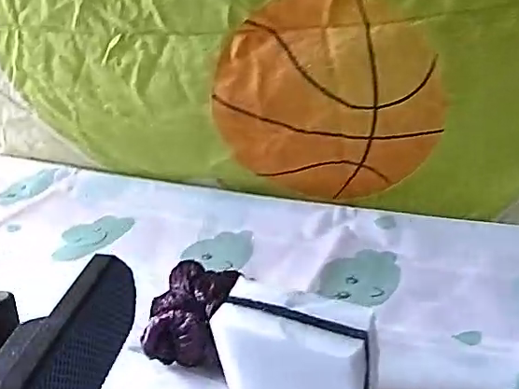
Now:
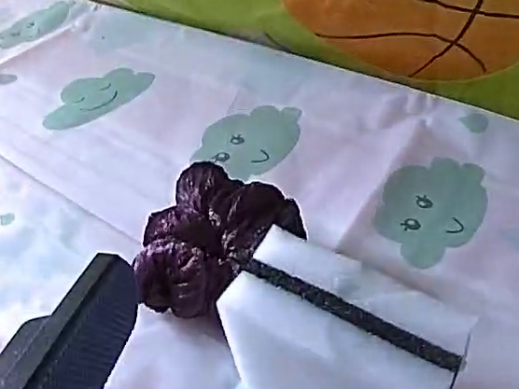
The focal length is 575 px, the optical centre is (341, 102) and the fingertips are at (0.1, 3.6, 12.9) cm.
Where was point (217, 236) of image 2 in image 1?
[202, 307]
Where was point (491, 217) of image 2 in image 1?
[404, 284]
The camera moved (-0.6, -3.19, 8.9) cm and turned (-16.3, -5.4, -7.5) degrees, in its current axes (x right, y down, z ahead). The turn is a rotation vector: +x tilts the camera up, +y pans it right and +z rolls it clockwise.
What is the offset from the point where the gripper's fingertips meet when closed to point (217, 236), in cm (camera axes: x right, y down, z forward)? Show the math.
Same point in image 1: (202, 307)
Lens distortion: too large to triangulate
Depth ~ 18.9 cm
Right of the camera ~ -4.3 cm
Down from the camera ~ 4.5 cm
Offset = (right, down, depth) - fingertips = (-4.3, 4.5, 18.9) - (0.1, 3.6, 12.9) = (-4.4, 0.9, 6.0) cm
Between the fingers? no
